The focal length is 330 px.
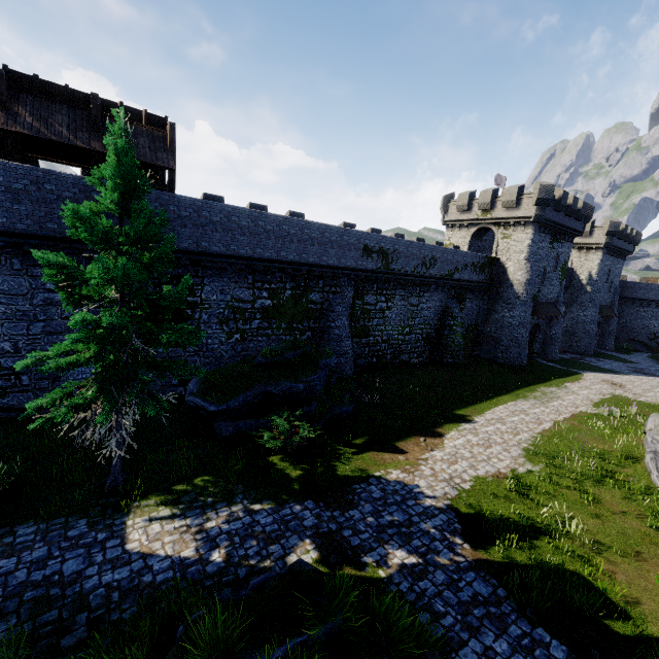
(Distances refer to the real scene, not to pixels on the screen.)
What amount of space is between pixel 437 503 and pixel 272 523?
565 cm

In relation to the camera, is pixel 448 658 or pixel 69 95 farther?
pixel 69 95

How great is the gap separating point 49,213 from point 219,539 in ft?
45.9

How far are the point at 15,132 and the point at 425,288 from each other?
2610 cm

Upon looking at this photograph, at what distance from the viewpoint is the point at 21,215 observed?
1286 cm

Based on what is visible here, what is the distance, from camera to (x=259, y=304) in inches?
786

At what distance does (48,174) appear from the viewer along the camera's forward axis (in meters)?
13.1

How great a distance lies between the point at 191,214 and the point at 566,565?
19.3 meters

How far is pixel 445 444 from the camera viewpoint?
15.6 m

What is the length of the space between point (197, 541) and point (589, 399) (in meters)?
27.1

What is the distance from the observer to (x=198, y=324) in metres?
18.1

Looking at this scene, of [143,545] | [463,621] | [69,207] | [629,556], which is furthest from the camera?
[629,556]

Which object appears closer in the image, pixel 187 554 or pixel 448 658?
pixel 448 658

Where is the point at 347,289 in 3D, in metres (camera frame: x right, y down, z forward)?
(1.29, -2.84, 23.61)

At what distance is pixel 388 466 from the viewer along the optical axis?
1327 centimetres

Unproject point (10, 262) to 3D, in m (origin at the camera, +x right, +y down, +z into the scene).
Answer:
(-12.90, -2.73, 13.34)

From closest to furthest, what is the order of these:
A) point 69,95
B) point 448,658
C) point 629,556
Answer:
point 448,658, point 629,556, point 69,95

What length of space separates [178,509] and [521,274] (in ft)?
110

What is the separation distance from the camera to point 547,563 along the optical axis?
888 centimetres

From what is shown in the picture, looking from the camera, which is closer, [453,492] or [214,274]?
[453,492]

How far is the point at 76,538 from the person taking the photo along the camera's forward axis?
8555 mm

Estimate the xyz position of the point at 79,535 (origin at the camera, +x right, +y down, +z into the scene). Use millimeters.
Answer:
(-6530, 5399, 8617)

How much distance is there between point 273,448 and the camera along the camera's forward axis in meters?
12.2
